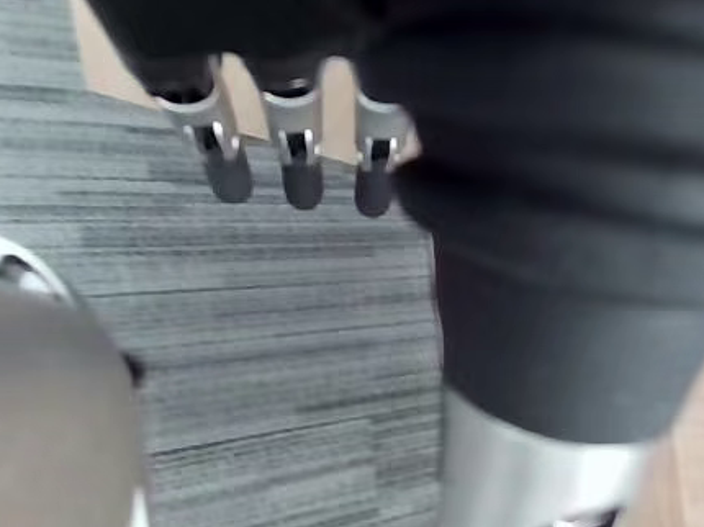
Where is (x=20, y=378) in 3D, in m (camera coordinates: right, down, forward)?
(-0.061, 0.021, 0.090)

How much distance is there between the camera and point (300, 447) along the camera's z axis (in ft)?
1.919

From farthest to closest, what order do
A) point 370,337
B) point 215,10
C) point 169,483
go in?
1. point 370,337
2. point 169,483
3. point 215,10

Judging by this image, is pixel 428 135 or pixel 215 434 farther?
pixel 215 434

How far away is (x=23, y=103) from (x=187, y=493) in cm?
44.8

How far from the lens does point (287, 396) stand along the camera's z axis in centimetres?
58.9

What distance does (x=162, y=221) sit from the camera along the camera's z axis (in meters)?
0.567

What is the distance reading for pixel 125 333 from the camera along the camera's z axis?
53.1cm

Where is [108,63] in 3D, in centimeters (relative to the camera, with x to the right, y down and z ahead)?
(-21.4, -17.5, 45.1)

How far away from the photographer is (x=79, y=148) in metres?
0.546

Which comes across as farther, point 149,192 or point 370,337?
point 370,337

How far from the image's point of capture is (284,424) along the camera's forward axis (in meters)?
0.581

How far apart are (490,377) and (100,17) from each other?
70 millimetres

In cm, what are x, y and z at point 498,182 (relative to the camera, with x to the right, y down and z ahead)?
(1.4, -0.8, 4.8)

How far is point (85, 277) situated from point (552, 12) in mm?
570

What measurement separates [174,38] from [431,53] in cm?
3.7

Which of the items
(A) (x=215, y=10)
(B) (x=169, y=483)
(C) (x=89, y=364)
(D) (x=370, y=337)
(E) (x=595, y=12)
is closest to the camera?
(E) (x=595, y=12)

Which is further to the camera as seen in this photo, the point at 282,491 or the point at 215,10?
the point at 282,491

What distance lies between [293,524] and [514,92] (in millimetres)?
620

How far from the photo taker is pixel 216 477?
1.778 ft

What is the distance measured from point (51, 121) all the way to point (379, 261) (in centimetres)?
40.5

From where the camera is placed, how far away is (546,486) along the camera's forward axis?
5.7 centimetres

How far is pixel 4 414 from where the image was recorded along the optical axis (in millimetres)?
85
